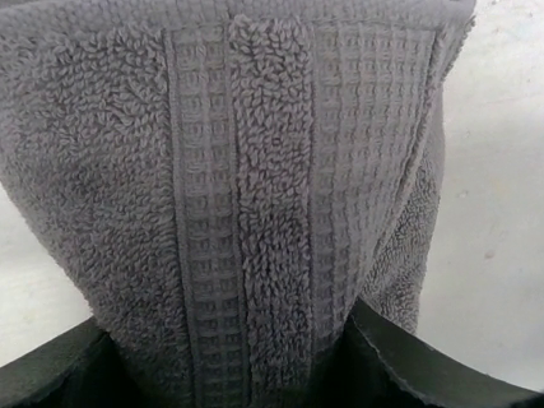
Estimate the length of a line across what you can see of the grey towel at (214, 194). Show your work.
Real span: about 8.0 cm
Edges: (68, 274), (449, 68)
Span in the image = sqrt((449 - 68)^2 + (274 - 68)^2) = 433 px
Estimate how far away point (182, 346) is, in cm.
8.8
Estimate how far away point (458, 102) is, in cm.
17.8
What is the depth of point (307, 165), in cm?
8.1
